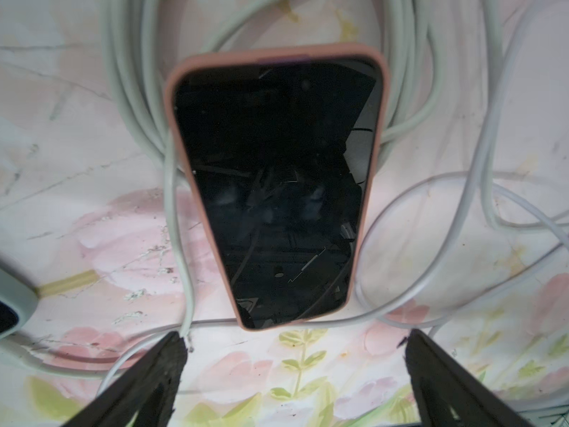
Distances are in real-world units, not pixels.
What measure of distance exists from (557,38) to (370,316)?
0.190 metres

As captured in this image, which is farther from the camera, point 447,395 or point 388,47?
point 388,47

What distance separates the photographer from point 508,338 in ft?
0.845

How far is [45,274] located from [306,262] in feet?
0.440

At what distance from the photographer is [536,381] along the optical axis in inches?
13.19

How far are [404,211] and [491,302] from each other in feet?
0.516

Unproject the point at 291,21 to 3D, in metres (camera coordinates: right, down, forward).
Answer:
(0.003, -0.073, 0.095)

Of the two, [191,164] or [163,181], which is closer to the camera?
[191,164]

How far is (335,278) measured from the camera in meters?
0.139

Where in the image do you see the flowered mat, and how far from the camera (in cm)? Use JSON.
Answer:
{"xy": [326, 369], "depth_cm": 21.7}

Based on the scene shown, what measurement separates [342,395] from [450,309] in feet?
0.437

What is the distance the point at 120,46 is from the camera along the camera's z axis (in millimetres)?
85

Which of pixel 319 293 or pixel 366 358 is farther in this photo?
pixel 366 358

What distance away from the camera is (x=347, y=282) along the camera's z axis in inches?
5.66

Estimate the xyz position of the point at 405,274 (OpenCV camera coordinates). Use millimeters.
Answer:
(91, 42, 176)

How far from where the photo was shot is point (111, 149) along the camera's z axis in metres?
0.107

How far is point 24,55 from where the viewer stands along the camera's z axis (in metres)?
0.088

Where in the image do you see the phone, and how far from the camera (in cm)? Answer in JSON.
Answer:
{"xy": [275, 184], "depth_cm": 9.5}

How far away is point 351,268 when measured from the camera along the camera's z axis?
5.37 inches
